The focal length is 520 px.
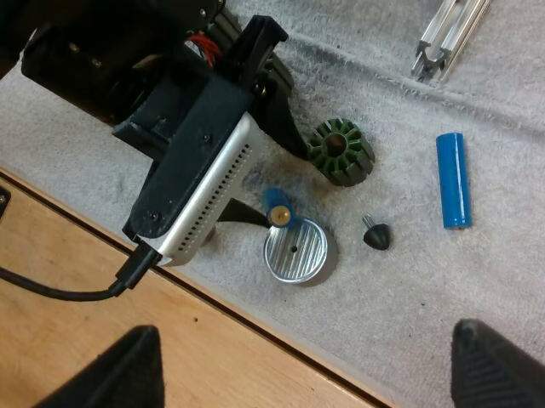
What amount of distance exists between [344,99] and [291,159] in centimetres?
6.2

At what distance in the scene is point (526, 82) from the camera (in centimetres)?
35.8

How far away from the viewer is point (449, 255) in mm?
356

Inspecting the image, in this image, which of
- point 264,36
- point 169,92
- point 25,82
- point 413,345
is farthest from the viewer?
point 25,82

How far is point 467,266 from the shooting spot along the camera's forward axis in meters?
0.350

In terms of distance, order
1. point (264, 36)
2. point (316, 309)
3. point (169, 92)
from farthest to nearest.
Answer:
point (316, 309) > point (264, 36) > point (169, 92)

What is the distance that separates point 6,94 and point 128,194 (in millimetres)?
203

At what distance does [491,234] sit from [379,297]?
0.087 metres

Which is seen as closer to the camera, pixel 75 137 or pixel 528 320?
pixel 528 320

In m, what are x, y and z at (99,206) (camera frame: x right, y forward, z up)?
(-0.164, 0.476, 0.005)

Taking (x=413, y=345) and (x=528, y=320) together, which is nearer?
(x=528, y=320)

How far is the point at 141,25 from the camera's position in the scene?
24.2cm

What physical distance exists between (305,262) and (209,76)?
154 millimetres

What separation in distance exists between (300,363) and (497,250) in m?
0.159

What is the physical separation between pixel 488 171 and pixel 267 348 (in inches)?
8.00

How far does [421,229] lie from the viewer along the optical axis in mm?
366

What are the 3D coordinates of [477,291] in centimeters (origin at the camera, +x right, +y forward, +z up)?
(13.1, 34.5, -5.2)

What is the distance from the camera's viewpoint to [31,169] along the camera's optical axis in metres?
0.516

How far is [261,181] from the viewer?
0.419 m

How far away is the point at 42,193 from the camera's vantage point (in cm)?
50.6

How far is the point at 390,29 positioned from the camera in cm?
40.2

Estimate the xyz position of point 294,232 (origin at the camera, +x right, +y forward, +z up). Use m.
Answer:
(0.011, 0.371, -0.014)
